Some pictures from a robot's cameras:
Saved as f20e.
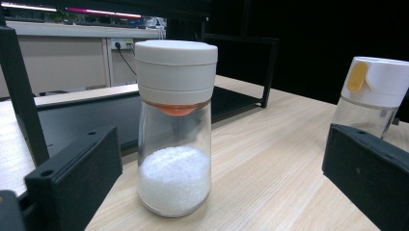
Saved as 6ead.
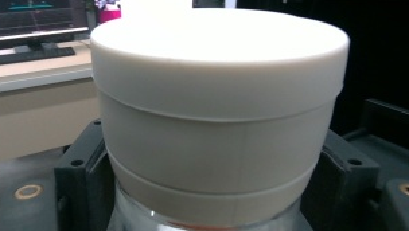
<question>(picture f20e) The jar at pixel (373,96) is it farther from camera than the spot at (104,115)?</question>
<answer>No.</answer>
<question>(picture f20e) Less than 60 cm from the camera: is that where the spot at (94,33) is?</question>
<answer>No.</answer>
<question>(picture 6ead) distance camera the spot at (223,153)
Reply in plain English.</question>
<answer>The image puts the spot at (223,153) at a depth of 5.8 cm.</answer>
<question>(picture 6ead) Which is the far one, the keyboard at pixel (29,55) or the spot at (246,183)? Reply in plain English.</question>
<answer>Of the keyboard at pixel (29,55) and the spot at (246,183), the one sitting further away is the keyboard at pixel (29,55).</answer>
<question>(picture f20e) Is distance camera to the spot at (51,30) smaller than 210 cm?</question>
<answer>Yes.</answer>
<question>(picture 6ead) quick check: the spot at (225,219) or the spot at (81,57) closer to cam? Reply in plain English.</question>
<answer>Between the spot at (225,219) and the spot at (81,57), the one more in the foreground is the spot at (225,219).</answer>
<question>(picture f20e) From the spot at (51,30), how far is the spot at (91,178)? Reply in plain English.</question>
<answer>Measured point to point, the spot at (51,30) and the spot at (91,178) are 155.0 cm apart.</answer>
